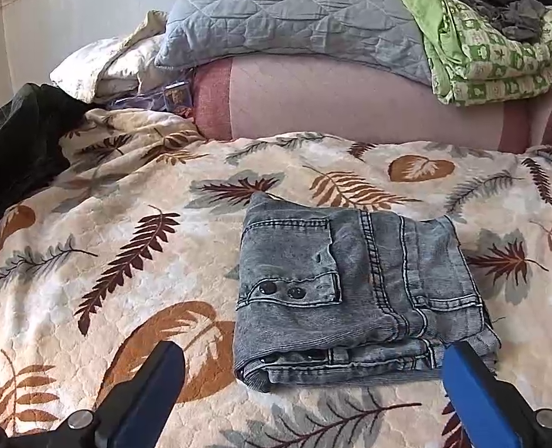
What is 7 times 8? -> 7 times 8 is 56.
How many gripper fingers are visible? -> Two gripper fingers are visible.
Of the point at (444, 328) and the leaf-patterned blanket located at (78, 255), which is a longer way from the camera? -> That would be the leaf-patterned blanket located at (78, 255).
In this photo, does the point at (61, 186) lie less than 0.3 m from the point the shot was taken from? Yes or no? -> no
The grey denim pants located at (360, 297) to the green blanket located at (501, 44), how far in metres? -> Looks like 0.616 m.
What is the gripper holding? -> Nothing
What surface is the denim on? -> It is on a cream blanket with a leaf pattern.
